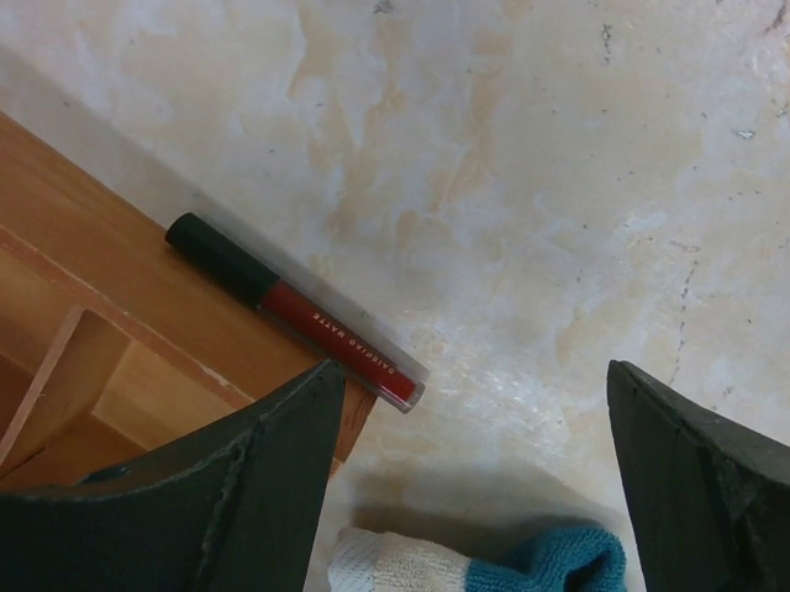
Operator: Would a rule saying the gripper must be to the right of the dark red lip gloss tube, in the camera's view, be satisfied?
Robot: Yes.
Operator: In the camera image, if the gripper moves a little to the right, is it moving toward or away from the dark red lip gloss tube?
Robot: Away from.
